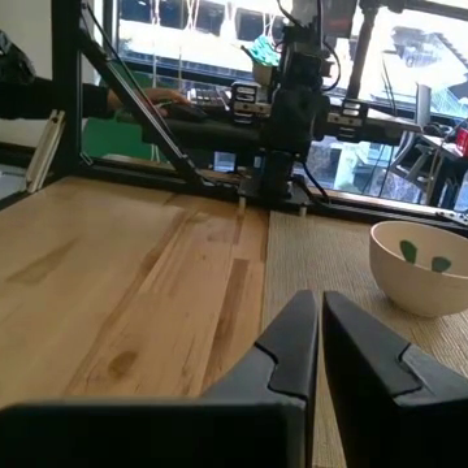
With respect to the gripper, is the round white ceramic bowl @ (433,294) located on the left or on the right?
right

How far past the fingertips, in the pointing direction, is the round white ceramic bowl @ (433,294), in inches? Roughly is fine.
12 in

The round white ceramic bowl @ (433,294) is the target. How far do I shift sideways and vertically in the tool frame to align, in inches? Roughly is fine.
right 6 in; down 6 in

